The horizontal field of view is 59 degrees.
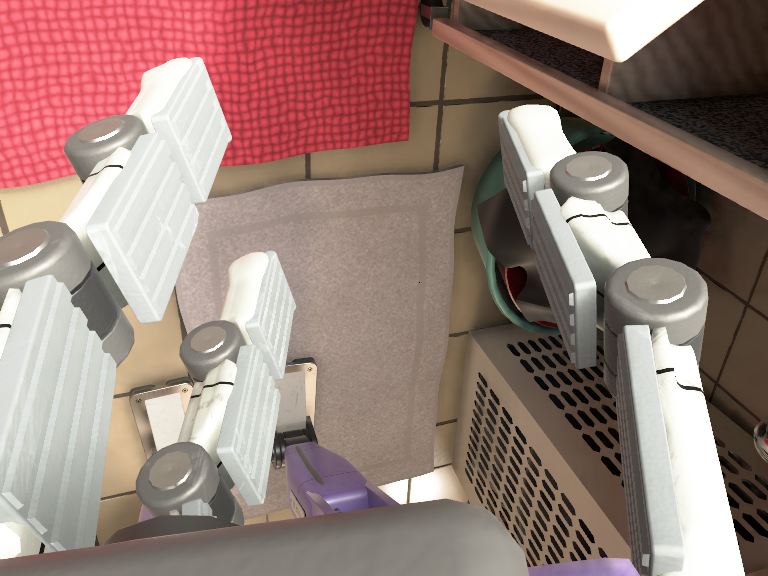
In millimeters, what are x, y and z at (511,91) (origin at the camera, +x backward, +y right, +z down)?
(-1028, 194, -300)

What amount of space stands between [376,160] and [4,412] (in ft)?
3.162

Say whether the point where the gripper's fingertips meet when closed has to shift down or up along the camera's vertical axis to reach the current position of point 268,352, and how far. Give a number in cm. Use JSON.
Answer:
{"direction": "down", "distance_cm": 3.2}

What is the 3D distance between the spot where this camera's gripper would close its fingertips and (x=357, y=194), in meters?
0.876

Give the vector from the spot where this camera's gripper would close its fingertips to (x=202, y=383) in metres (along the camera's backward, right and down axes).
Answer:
(-0.001, -0.040, 0.038)

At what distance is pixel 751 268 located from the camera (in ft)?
3.315

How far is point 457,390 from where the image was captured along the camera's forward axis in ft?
4.364

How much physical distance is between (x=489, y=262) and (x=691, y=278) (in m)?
0.906

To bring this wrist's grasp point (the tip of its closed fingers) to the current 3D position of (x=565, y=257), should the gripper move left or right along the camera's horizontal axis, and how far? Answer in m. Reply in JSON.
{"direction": "right", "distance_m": 0.032}

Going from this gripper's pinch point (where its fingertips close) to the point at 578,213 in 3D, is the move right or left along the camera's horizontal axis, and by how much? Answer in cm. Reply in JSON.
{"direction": "right", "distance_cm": 3.6}

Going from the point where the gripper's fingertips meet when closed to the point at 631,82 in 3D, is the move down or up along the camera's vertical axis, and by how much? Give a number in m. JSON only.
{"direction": "up", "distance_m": 0.168}

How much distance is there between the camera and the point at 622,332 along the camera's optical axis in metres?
0.103

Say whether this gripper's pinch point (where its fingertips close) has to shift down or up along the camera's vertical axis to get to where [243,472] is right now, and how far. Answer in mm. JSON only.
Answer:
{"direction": "down", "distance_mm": 54}

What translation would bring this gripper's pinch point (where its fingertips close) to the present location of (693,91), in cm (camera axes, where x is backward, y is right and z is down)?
(-48.1, 29.2, -16.8)

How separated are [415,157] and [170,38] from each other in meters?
0.387

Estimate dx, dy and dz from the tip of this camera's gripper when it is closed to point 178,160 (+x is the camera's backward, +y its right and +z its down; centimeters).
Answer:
(2.2, -3.9, -0.8)

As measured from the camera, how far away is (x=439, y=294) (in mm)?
1175

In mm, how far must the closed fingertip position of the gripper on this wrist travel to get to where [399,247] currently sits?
949

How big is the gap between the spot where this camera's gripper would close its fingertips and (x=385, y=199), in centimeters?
89.5

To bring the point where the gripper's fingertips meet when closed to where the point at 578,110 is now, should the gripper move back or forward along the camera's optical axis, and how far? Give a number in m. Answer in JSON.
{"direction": "forward", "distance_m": 0.455}
